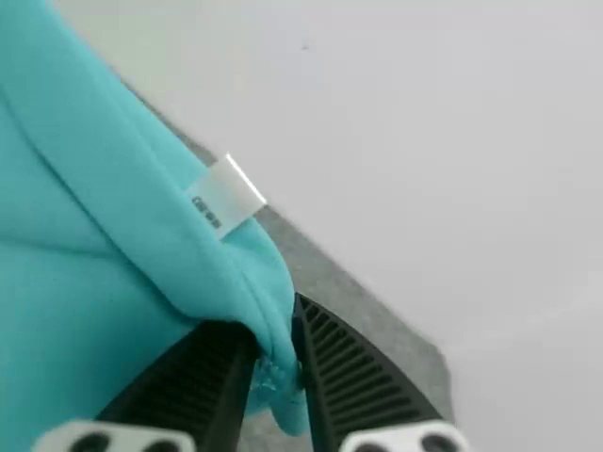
Is it the surface at (567,290) or the surface at (374,167) that's farther from the camera?
=> The surface at (567,290).
When you look at this picture and think about how far things are from the camera, which would you say is nearer, the surface at (142,433) or the surface at (513,411)?
=> The surface at (142,433).
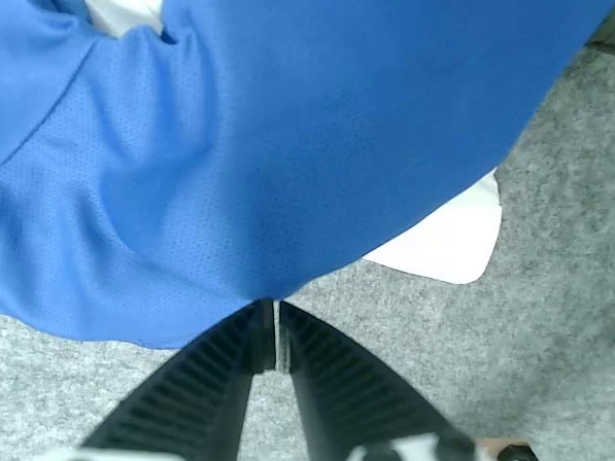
Is it the surface at (61,198) or the blue shirt at (282,140) that's farther from the camera?
=> The surface at (61,198).
When you look at this picture and think about how far things are from the camera, which would you say is nearer, the surface at (402,206) or the surface at (500,345)?
=> The surface at (402,206).
